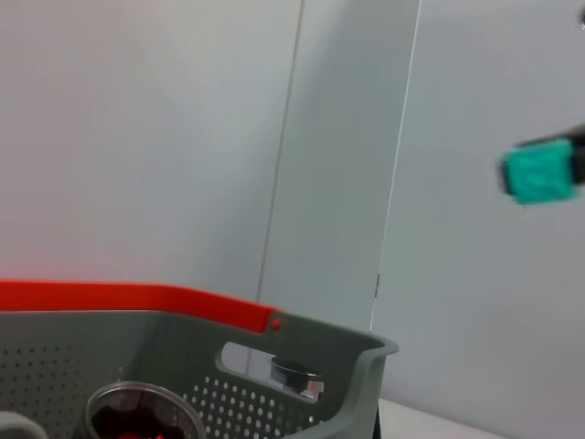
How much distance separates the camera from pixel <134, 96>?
50.2 centimeters
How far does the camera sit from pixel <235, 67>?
60.8 centimeters
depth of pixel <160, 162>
53.6 centimeters
